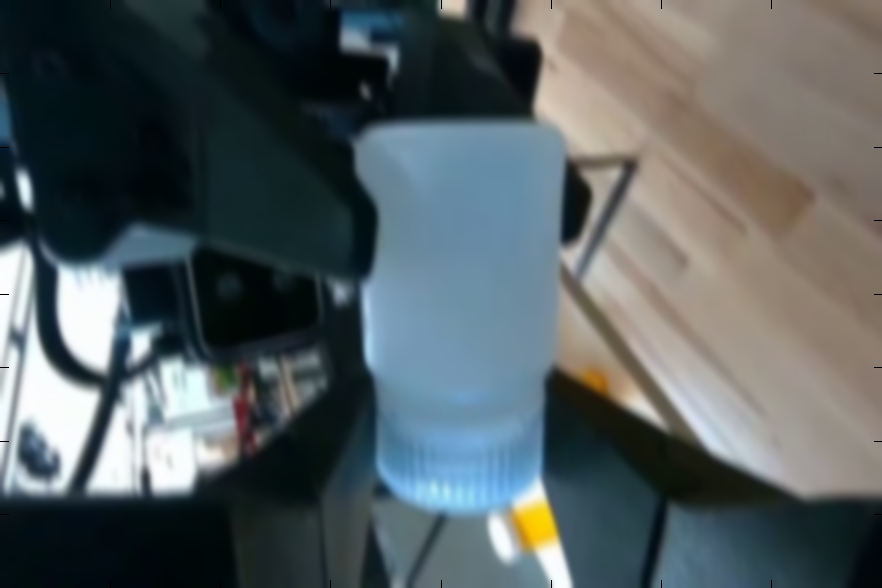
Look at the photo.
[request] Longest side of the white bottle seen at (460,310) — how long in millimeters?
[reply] 70mm, roughly.
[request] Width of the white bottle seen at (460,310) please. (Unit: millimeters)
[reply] Best guess: 36mm.
